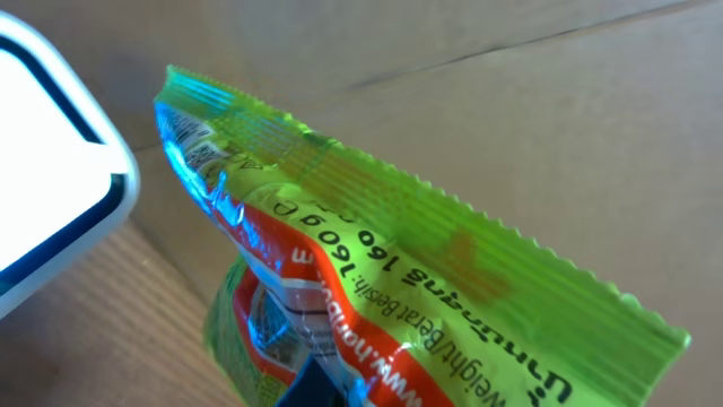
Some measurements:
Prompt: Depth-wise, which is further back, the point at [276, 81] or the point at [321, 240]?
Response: Probably the point at [276, 81].

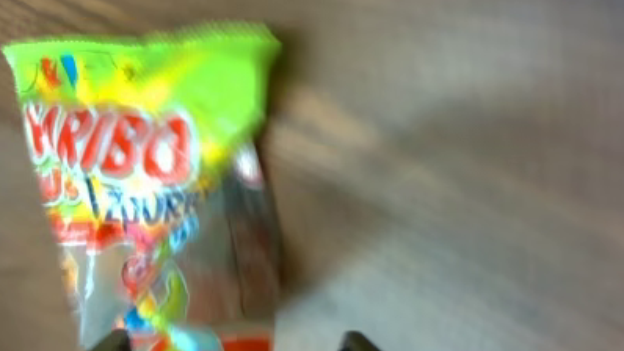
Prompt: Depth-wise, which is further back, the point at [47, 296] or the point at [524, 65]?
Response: Probably the point at [47, 296].

